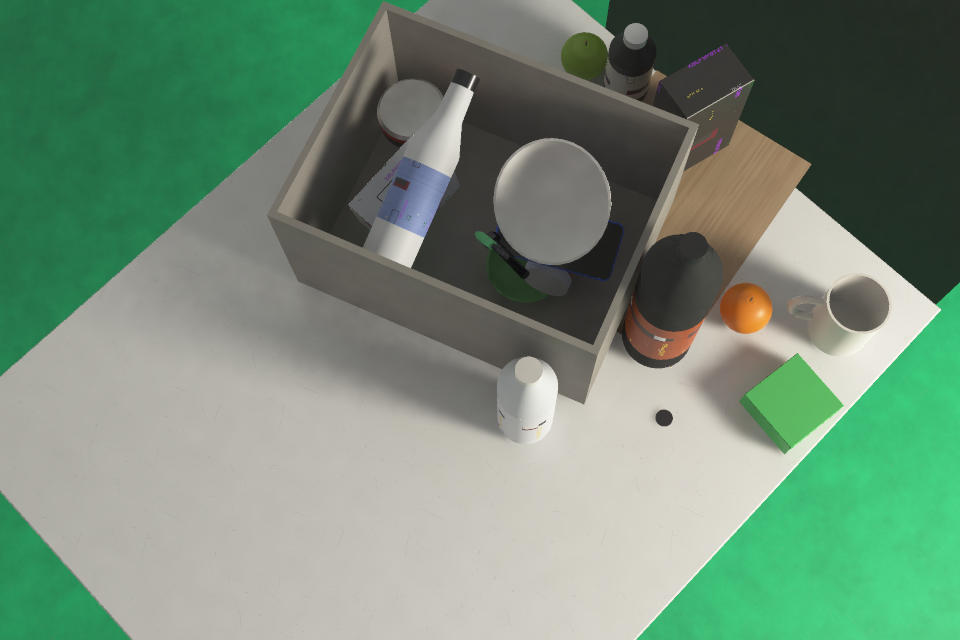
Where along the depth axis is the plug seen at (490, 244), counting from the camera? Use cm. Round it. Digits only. 142
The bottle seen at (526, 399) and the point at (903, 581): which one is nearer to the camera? bottle seen at (526, 399)
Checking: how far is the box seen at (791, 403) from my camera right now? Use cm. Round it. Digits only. 147
